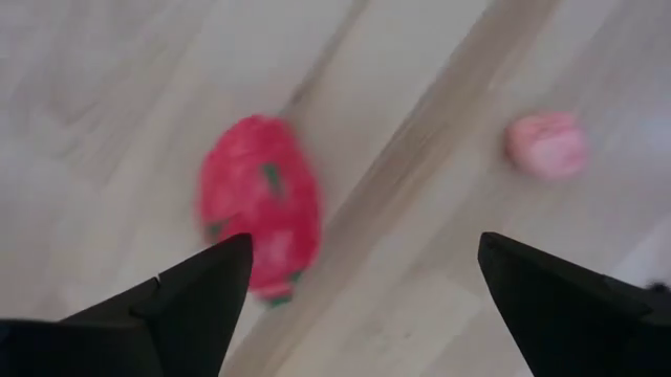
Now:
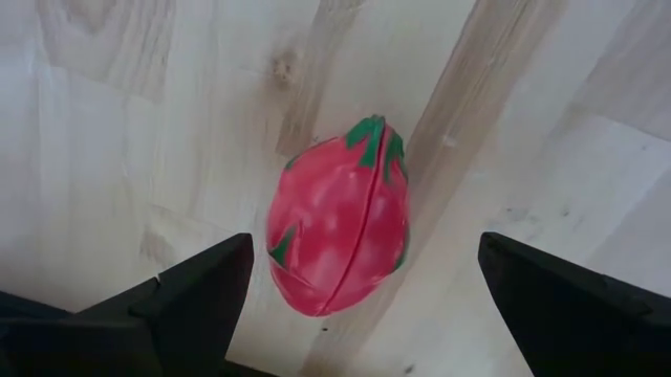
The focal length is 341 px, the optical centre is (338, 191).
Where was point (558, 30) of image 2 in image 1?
[415, 213]
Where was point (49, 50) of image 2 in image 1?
[25, 128]
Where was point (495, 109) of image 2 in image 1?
[369, 253]
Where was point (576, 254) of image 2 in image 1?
[416, 370]
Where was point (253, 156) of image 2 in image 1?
[178, 247]
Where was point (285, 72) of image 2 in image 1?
hidden
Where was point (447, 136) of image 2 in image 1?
[333, 265]
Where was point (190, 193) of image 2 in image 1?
[113, 264]
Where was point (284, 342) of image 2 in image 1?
out of view
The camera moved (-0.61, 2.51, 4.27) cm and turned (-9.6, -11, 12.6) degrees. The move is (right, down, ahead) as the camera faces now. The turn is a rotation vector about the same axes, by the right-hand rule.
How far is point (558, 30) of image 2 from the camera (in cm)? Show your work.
Match in image 1: (415, 213)
Lens distortion: small
With the camera's turn undone = (415, 213) rotated by (9.6, 11, -12.6) degrees = (485, 129)
Shift in y = 129 - 30 = 99 px
Pixels from centre = 129 - 191 = -62 px
Depth = (focal length * move down - pixels from centre * move ahead) / shift = (341 * 2.51 - (-62) * 4.27) / 99 = (855.91 - (-264.74)) / 99 = 1120.65 / 99 = 11.3 cm
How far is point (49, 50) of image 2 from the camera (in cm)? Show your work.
Match in image 1: (25, 128)
Lens distortion: small
With the camera's turn undone = (25, 128) rotated by (9.6, 11, -12.6) degrees = (111, 137)
Shift in y = 137 - 50 = 87 px
Pixels from centre = 137 - 191 = -54 px
Depth = (focal length * move down - pixels from centre * move ahead) / shift = (341 * 2.51 - (-54) * 4.27) / 87 = (855.91 - (-230.58)) / 87 = 1086.49 / 87 = 12.5 cm
